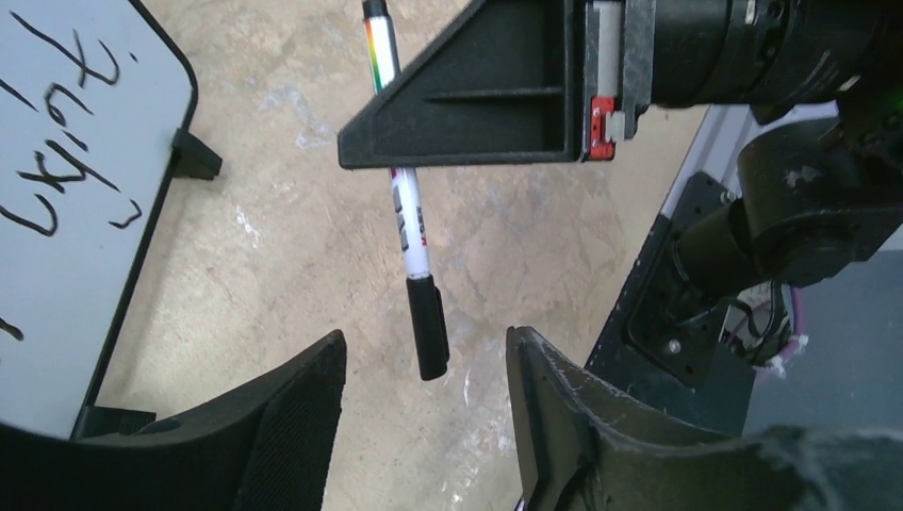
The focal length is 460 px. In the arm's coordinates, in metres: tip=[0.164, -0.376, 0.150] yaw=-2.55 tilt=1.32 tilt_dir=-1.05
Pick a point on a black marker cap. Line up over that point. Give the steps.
Black marker cap: at (424, 297)
Going straight down, the gripper lands at: (375, 403)
Error right in the image ≈ 0.000 m
Error up in the image ≈ 0.020 m
Image right, in the arm's axes = (cos(yaw), sin(yaw)) = (cos(-2.55), sin(-2.55)) = (-0.830, -0.558)
Image up, in the arm's axes = (-sin(yaw), cos(yaw)) = (0.558, -0.830)
Move = error right × image right + error up × image up = 0.000 × (-0.830, -0.558) + 0.020 × (0.558, -0.830) = (0.011, -0.017) m
Target = tip + move = (0.164, -0.376) + (0.011, -0.017) = (0.175, -0.393) m
Length of the move = √(0.011² + (-0.017)²) = 0.02025 m
Already lined up (within 0.02 m)? 0.02025 ≥ 0.02, so no
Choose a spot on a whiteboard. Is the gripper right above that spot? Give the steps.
Whiteboard: at (95, 85)
Going straight down, the gripper lands at: (375, 403)
Error right in the image ≈ -0.150 m
Error up in the image ≈ 0.119 m
Image right, in the arm's axes = (cos(yaw), sin(yaw)) = (cos(-2.55), sin(-2.55)) = (-0.830, -0.558)
Image up, in the arm's axes = (-sin(yaw), cos(yaw)) = (0.558, -0.830)
Move = error right × image right + error up × image up = -0.150 × (-0.830, -0.558) + 0.119 × (0.558, -0.830) = (0.191, -0.015) m
Target = tip + move = (0.164, -0.376) + (0.191, -0.015) = (0.355, -0.391) m
Length of the move = √(0.191² + (-0.015)²) = 0.192 m
Lined up (within 0.02 m)? 0.192 ≥ 0.02, so no
